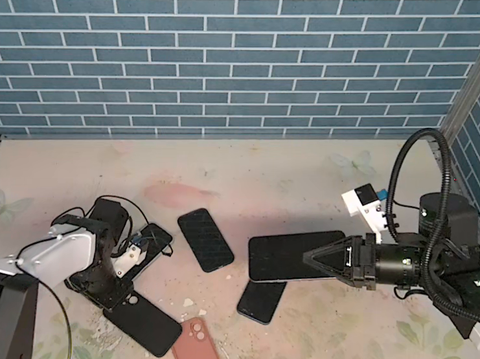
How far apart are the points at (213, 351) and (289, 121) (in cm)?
62.1
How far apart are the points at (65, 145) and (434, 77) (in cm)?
92.6
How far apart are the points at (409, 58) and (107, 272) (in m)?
0.824
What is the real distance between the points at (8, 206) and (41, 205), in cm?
7.8
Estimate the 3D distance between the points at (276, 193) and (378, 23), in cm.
43.2
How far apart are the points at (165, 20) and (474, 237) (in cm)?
72.5
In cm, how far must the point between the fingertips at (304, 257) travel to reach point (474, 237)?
22.3
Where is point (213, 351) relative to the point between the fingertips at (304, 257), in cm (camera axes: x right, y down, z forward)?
-13.1, 20.3, 17.7
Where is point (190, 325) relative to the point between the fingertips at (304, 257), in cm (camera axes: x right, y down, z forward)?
-17.5, 16.3, 20.4
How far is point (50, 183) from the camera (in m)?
1.147
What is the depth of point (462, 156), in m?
1.219
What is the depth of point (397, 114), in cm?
122.3
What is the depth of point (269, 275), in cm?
71.4
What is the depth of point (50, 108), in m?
1.204
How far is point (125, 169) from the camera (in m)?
1.171
